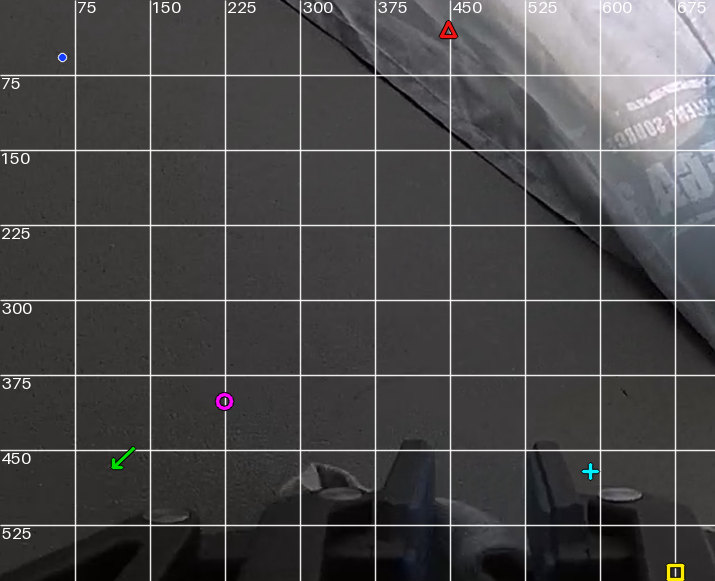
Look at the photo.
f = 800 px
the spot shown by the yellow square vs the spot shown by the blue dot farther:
The spot shown by the blue dot
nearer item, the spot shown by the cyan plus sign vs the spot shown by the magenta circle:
The spot shown by the magenta circle
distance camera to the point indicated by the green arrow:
231 millimeters
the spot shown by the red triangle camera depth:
417 millimeters
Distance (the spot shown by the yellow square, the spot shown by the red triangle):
381 millimeters
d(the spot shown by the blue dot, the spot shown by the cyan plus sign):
283 millimeters
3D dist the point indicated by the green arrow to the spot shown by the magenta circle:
47 millimeters
